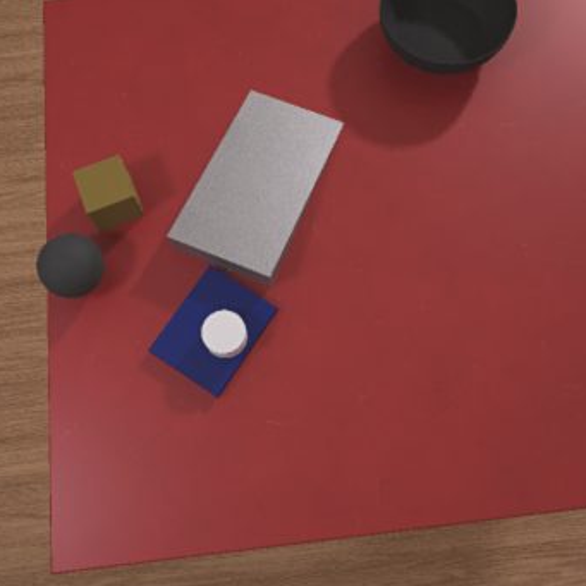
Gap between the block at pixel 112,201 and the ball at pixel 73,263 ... 2 centimeters
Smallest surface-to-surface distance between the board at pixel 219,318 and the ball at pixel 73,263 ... 8 centimeters
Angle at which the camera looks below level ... 73°
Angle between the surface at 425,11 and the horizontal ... 0°
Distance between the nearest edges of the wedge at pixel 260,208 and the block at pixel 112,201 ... 4 centimeters
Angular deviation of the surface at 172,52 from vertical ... 90°
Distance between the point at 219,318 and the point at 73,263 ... 15 centimeters
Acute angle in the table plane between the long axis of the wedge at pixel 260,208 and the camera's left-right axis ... 67°
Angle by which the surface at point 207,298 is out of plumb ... 90°
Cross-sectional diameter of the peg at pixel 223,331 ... 4 centimeters
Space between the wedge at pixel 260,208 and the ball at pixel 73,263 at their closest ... 7 centimeters
